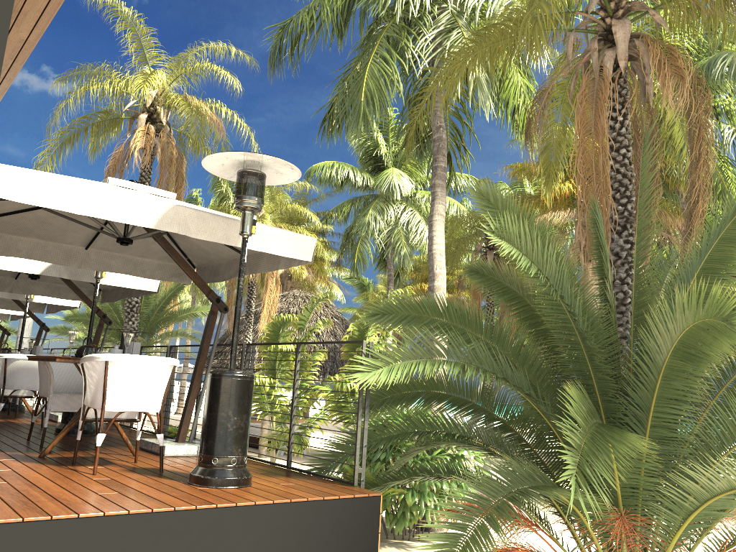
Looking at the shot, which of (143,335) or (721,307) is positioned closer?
(721,307)

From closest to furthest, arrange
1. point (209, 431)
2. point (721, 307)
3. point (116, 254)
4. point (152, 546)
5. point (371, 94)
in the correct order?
point (152, 546)
point (721, 307)
point (209, 431)
point (116, 254)
point (371, 94)

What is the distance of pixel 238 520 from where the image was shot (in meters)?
3.49

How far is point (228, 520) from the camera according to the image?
3456mm

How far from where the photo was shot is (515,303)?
6.52m

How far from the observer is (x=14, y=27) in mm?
4453

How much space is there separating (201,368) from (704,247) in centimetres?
430

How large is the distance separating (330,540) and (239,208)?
2.23 meters

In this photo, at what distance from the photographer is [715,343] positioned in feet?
12.3

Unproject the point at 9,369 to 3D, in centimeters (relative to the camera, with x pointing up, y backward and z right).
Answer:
(-115, -690, -388)

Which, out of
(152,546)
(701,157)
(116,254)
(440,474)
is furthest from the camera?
(701,157)

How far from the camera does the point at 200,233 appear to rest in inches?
185

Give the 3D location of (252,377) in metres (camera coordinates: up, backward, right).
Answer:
(-0.75, -4.21, -0.76)

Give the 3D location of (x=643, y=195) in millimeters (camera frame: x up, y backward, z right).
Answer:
(564, -5288, 2287)

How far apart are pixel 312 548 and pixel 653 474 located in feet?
9.03

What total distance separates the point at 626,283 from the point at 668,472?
305 cm

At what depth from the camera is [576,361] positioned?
18.0ft

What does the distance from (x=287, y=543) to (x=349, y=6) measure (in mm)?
13577

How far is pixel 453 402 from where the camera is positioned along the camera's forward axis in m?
6.08

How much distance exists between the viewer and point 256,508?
11.7 ft

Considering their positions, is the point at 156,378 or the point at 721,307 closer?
the point at 721,307

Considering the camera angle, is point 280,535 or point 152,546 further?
point 280,535

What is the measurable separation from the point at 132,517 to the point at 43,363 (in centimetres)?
286
